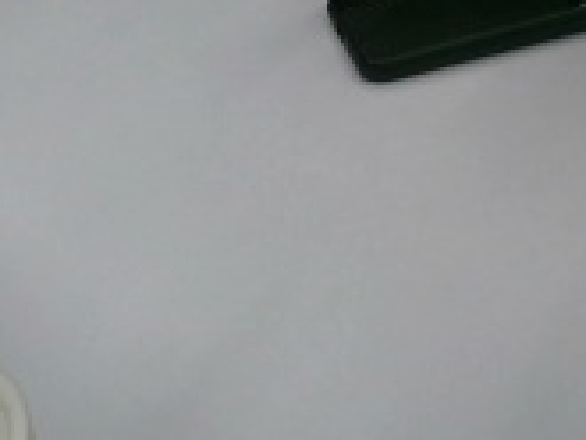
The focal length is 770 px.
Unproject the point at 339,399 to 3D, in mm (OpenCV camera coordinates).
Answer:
(12, 49, 218)

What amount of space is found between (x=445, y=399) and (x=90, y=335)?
111mm

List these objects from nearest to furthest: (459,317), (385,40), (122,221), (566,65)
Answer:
(459,317) → (122,221) → (566,65) → (385,40)

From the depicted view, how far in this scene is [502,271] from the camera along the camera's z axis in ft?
0.798

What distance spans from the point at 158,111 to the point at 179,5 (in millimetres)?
109

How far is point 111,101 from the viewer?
1.164ft

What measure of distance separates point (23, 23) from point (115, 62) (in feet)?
0.300

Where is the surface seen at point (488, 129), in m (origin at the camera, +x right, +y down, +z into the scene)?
(0.075, -0.035, 0.298)

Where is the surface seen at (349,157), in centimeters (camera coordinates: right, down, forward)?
(2.2, -2.4, 29.7)

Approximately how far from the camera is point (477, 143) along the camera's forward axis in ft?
0.956

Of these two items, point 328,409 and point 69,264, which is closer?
point 328,409

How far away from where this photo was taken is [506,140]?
0.291 m

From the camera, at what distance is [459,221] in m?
0.263

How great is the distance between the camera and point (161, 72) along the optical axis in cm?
36.9

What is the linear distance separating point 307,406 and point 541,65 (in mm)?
188

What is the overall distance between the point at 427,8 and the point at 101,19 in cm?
18.2

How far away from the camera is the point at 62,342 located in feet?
0.811

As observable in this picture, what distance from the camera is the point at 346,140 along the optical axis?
30.6 cm

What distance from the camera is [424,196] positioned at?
0.900ft

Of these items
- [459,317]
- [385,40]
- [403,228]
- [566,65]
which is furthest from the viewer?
[385,40]

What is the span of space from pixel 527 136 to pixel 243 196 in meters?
0.109

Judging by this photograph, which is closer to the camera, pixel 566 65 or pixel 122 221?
pixel 122 221

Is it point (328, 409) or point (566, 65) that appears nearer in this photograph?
point (328, 409)
